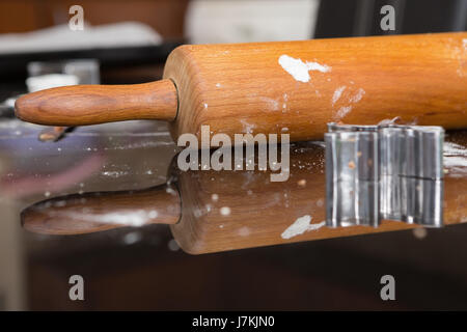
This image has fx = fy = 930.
Query: What is the Euclidean distance between the metal cookie cutter seen at (384, 174) and the rolling pin handle seen at (100, 104) (m)?
Result: 0.170 meters
Query: Please report the distance between the lens and the metal cookie cutter seen at (384, 174). (in m)
Result: 0.436 meters
Query: I need to know which of point (455, 223) and point (226, 122) is farther from the camera.
Result: Point (226, 122)
Query: Does the gap between the lens and the rolling pin handle seen at (100, 104) exceed 1 meter?
Result: No
Query: Kindly provide the distance between point (83, 95) and point (455, 223). (in m)
Result: 0.225 meters
Query: How far is point (226, 122) located from point (230, 99) (m)?
Result: 0.014 meters
